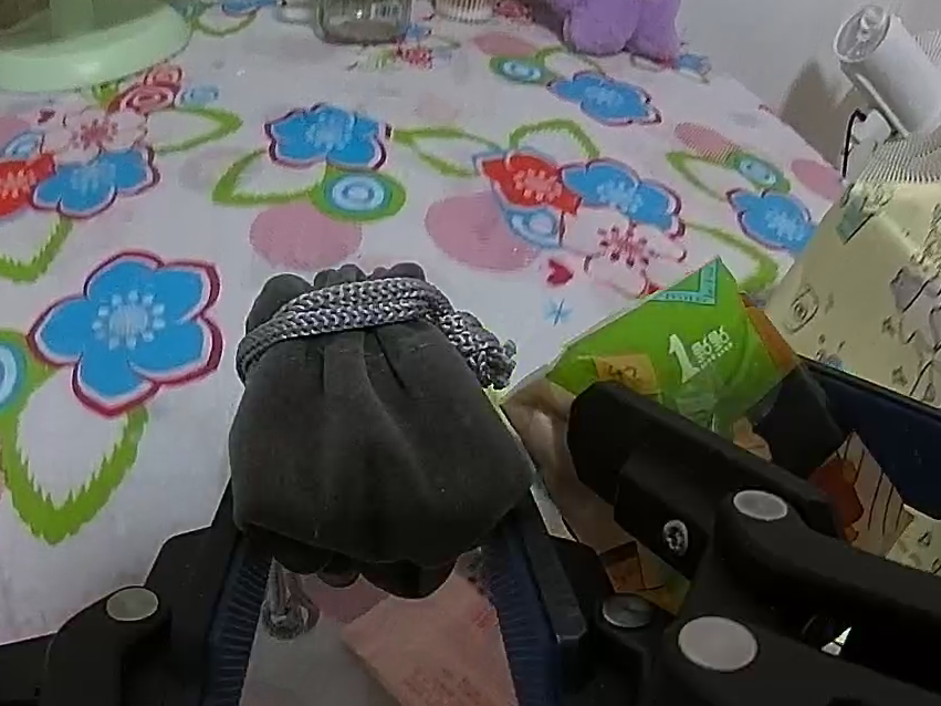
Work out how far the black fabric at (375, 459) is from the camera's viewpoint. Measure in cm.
About 10 cm
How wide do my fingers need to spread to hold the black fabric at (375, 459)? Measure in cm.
About 5 cm
